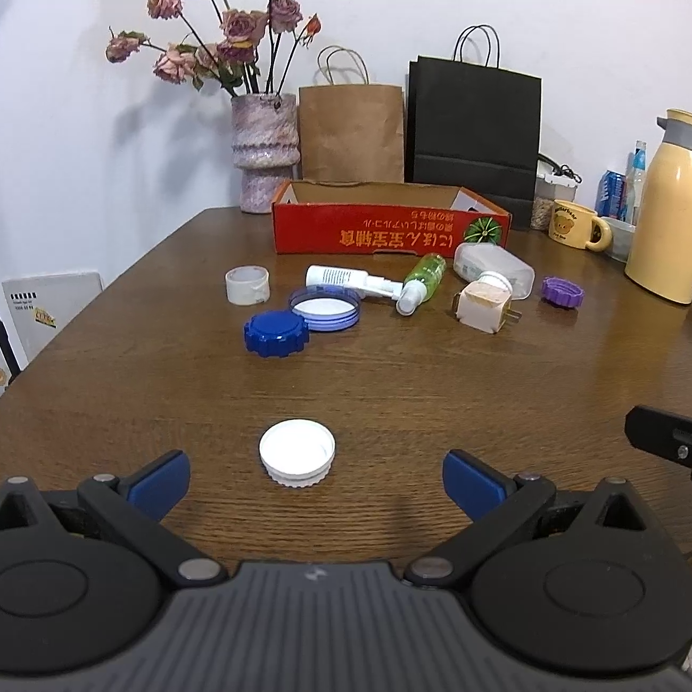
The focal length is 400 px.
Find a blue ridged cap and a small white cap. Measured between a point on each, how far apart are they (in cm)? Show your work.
Blue ridged cap: at (276, 332), depth ≈ 31.3 cm
Small white cap: at (297, 450), depth ≈ 21.0 cm
Gap across the image ≈ 7.2 cm
Depth gap = 31.3 − 21.0 = 10.3 cm
Distance = √(gap across the image² + depth gap²) = √(7.2² + 10.3²) = 12.6 cm
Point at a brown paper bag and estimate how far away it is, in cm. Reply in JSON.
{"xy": [350, 125], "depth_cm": 67.8}
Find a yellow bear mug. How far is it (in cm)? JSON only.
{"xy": [572, 222], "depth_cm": 61.0}
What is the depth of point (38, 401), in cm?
26.5
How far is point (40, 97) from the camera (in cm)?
67.3
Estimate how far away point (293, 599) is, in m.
0.052
